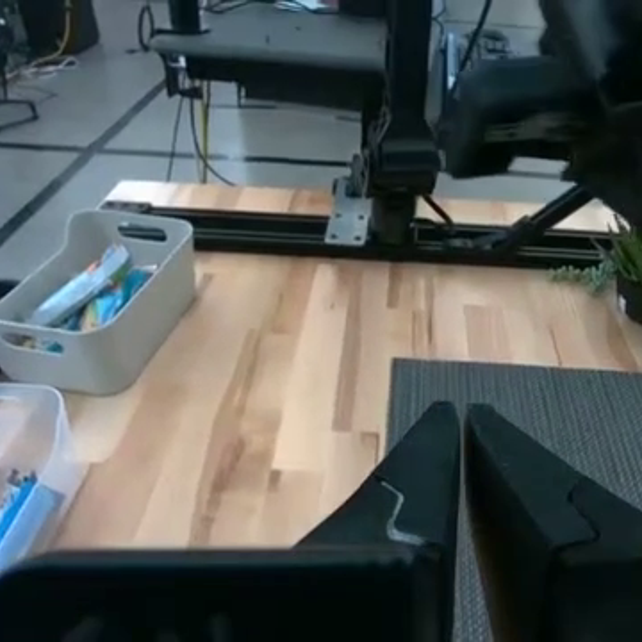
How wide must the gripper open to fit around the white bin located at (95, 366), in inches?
I'd say 8.6 in.
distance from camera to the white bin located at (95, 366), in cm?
I'd estimate 50.0 cm.
